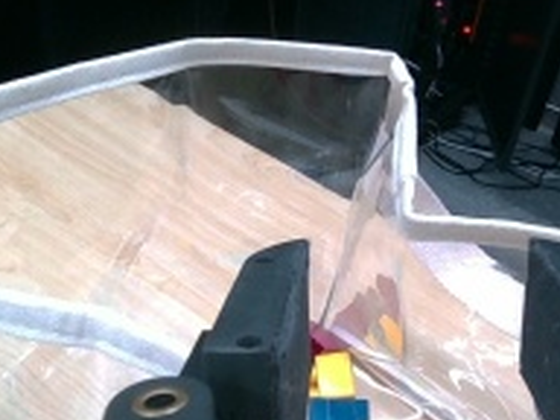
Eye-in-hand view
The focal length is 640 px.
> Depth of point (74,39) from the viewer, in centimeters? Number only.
146.3
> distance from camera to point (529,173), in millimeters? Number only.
1938
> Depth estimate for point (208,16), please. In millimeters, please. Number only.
1549
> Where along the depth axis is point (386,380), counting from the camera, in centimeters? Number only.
38.1
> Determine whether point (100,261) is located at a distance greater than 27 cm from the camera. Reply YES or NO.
YES
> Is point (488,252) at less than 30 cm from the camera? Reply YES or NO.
YES
